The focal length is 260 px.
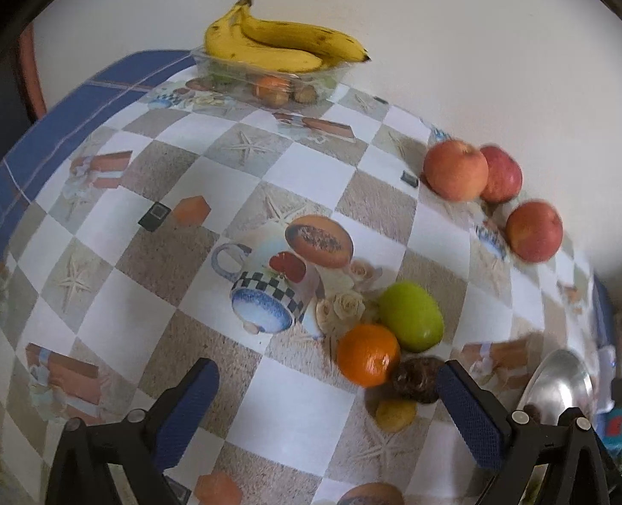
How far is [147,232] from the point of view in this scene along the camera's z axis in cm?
17.4

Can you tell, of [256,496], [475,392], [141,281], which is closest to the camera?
[475,392]

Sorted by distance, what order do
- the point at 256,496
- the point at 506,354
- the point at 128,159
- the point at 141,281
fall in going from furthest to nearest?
the point at 128,159 → the point at 506,354 → the point at 141,281 → the point at 256,496

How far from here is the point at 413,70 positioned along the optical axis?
0.923 ft

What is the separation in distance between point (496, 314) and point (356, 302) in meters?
0.140

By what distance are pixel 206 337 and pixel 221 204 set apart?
10.2 centimetres

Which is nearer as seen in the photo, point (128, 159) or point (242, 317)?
point (242, 317)

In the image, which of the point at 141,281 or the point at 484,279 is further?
the point at 484,279

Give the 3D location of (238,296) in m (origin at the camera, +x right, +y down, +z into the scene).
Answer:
(-0.048, 0.028, 0.167)

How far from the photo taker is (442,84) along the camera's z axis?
0.279 meters

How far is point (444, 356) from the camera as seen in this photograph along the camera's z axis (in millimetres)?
172

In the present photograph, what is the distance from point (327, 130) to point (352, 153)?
0.045 metres

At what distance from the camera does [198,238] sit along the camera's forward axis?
0.180 metres

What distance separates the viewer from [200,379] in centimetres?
8.7

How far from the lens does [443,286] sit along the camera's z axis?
19.6 centimetres

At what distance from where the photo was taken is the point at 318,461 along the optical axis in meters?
0.124

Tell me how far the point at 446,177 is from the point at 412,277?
11.2cm

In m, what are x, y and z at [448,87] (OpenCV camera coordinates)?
(0.183, -0.238, 0.277)

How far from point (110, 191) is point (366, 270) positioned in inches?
9.27

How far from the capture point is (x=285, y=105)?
27.9 centimetres

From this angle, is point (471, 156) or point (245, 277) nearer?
point (245, 277)

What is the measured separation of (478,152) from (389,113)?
14.9 centimetres

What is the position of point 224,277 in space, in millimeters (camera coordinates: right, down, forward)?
(-59, 16, 171)
